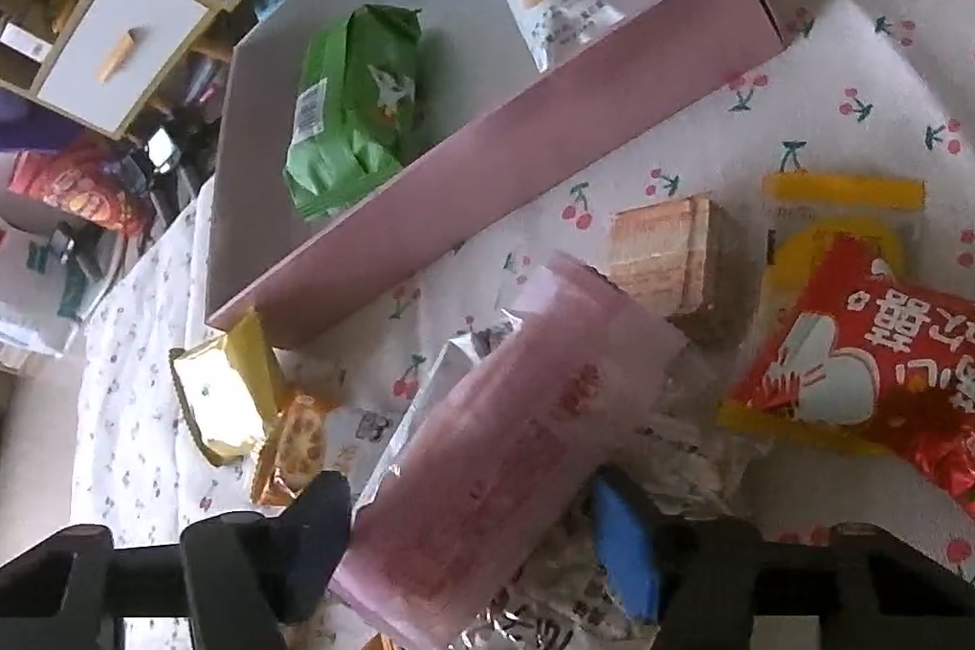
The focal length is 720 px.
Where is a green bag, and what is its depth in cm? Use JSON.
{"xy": [352, 102], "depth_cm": 27.4}
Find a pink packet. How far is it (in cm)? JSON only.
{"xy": [517, 446], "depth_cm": 12.6}
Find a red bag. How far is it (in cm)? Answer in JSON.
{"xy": [919, 392], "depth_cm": 12.6}
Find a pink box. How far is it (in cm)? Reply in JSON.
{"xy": [566, 132], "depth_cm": 22.8}
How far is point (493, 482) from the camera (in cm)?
12.5
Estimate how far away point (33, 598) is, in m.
0.071
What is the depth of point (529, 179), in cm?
24.6
